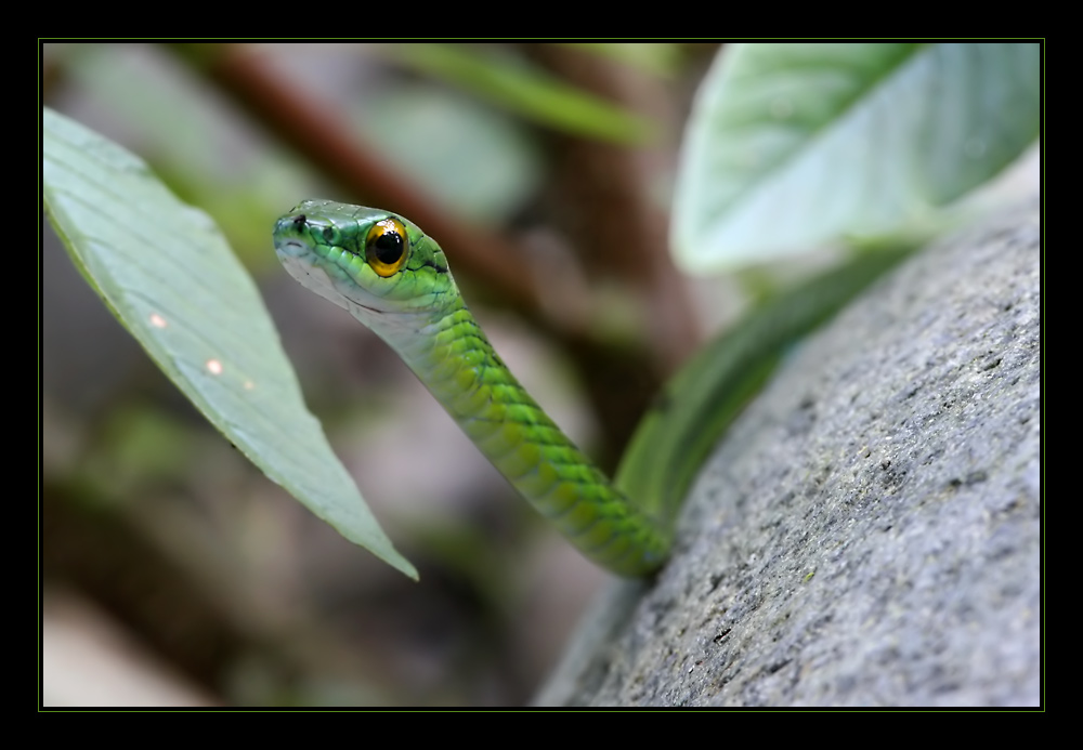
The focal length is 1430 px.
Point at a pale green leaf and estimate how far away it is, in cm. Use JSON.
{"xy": [195, 316], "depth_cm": 18.3}
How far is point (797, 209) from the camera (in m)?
0.248
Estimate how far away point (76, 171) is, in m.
0.185
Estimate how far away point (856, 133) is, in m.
0.252
